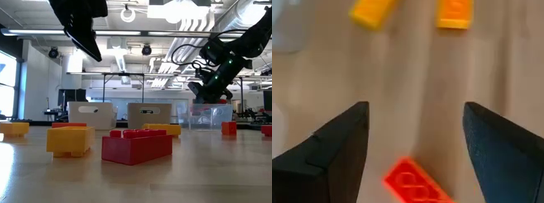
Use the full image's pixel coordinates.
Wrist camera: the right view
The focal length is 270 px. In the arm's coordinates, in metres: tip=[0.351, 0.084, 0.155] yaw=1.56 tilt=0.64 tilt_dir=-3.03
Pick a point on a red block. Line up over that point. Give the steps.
Red block: at (417, 185)
Spot straight below the gripper: (422, 135)
Error right in the picture ≈ -0.006 m
Error up in the picture ≈ -0.044 m
Picture right, in the arm's axes = (cos(yaw), sin(yaw)) = (cos(1.56), sin(1.56)) = (0.011, 1.000)
Picture up, in the arm's axes = (-sin(yaw), cos(yaw)) = (-1.000, 0.011)
Move = error right × picture right + error up × picture up = -0.006 × (0.011, 1.000) + (-0.044) × (-1.000, 0.011) = (0.044, -0.006) m
Goal = tip + move = (0.351, 0.084) + (0.044, -0.006) = (0.395, 0.078) m
Distance to move = √(0.044² + (-0.006)²) = 0.044 m
Lined up already (within 0.02 m)? 0.044 ≥ 0.02, so no
